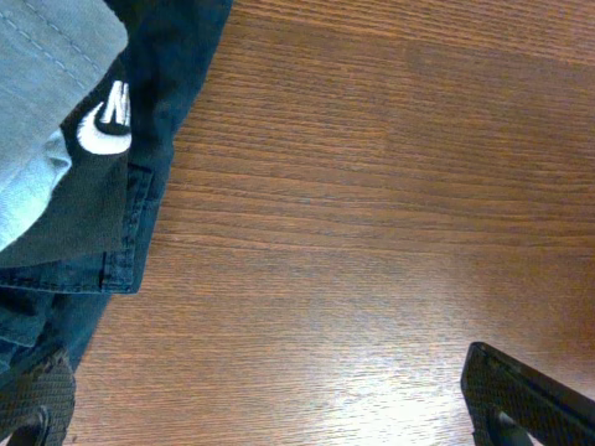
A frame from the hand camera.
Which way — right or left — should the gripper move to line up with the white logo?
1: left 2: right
1
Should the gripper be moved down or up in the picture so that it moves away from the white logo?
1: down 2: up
1
